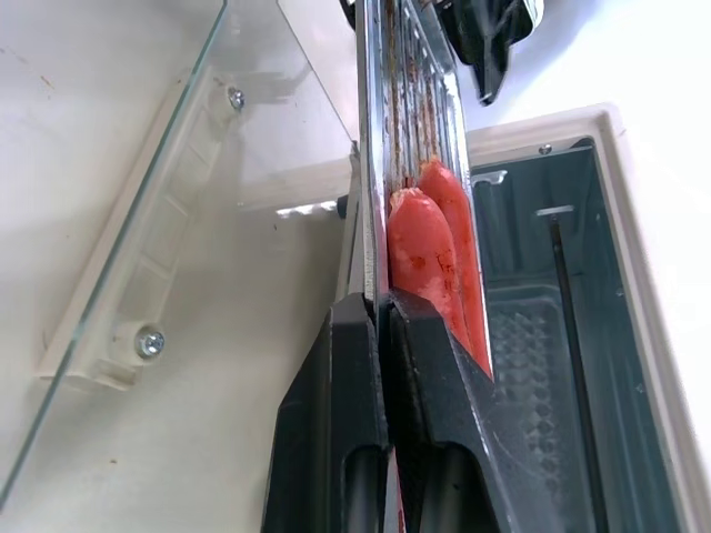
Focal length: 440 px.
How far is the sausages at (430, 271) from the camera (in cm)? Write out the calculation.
Real span ≈ 1.6 cm
Endpoints: (391, 278), (456, 267)
Span in the image = √((456 - 391)² + (278 - 267)²) = 66 px
Distance from the camera = focal length × real span / span in the image = 440 × 1.6 / 66 = 10.7 cm
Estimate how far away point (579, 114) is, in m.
0.262
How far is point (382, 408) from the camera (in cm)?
6.1
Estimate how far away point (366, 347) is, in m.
0.070
